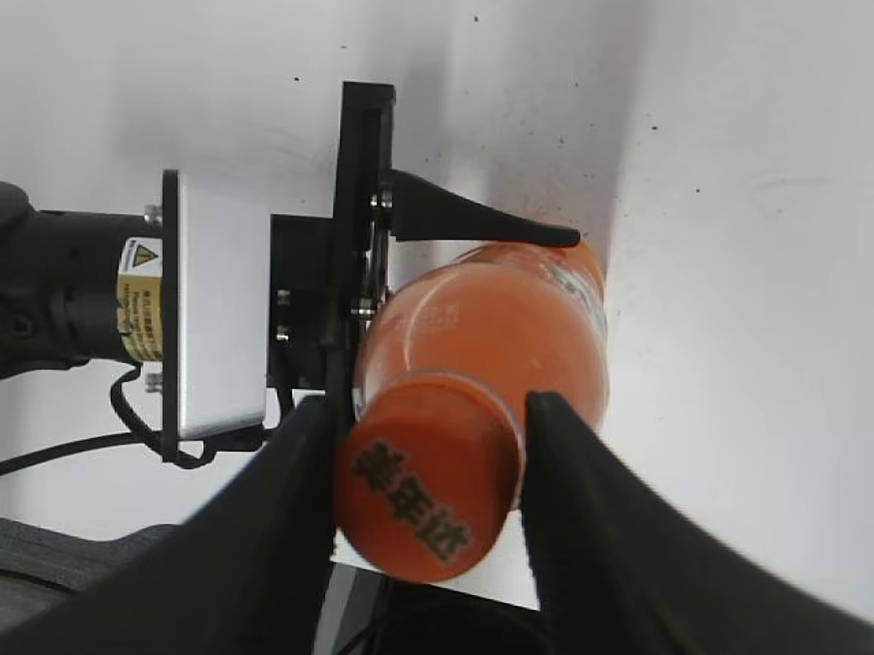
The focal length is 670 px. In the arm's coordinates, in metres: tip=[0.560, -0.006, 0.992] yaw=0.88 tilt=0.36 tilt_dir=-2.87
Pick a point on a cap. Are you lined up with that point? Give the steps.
Cap: at (425, 485)
Where the gripper would land: (433, 443)
Gap right in the image ~ 0.004 m
Gap up in the image ~ 0.002 m
Image right, in the arm's axes = (cos(yaw), sin(yaw)) = (cos(0.88), sin(0.88)) = (0.637, 0.771)
Image up, in the arm's axes = (-sin(yaw), cos(yaw)) = (-0.771, 0.637)
Move = gap right * image right + gap up * image up = 0.004 * (0.637, 0.771) + 0.002 * (-0.771, 0.637) = (0.001, 0.004) m
Target = tip + move = (0.560, -0.006) + (0.001, 0.004) = (0.561, -0.002) m
Length of the move = sqrt(0.001**2 + 0.004**2) = 0.004 m
Lined up (within 0.02 m)? 0.004 < 0.02, so yes
